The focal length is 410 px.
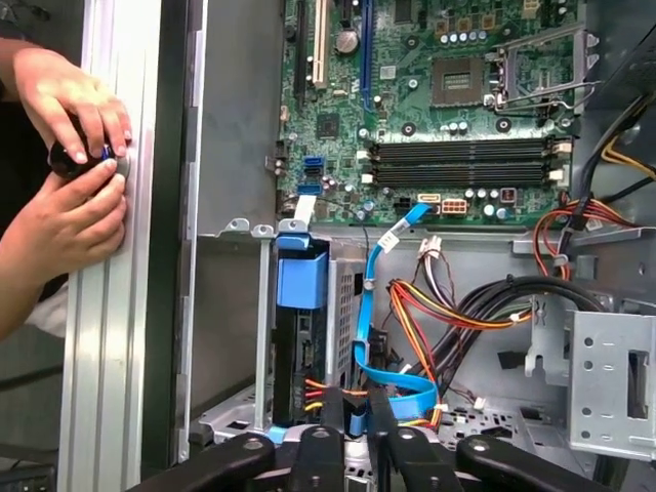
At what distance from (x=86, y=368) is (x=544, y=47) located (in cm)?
55.7

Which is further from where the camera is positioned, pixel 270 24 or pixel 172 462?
pixel 270 24

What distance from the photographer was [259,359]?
0.23m

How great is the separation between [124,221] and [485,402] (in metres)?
0.41

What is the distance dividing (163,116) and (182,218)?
6.0 cm

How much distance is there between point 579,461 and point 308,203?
0.25 metres

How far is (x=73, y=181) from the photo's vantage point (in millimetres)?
424

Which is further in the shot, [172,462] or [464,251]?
[464,251]

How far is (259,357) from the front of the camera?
22.9cm

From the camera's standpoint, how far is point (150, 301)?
9.04 inches

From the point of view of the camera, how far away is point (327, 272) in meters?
0.23

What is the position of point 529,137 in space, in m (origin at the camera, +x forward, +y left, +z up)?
(0.311, -0.156, 0.088)

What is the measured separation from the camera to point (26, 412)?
4.577 ft

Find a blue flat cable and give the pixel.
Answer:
[395, 380]

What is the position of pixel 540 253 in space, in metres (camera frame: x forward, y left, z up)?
(0.308, -0.163, -0.002)

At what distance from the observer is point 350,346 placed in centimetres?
26.9

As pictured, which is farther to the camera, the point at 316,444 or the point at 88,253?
the point at 88,253

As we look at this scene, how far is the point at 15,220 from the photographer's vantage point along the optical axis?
43.1cm
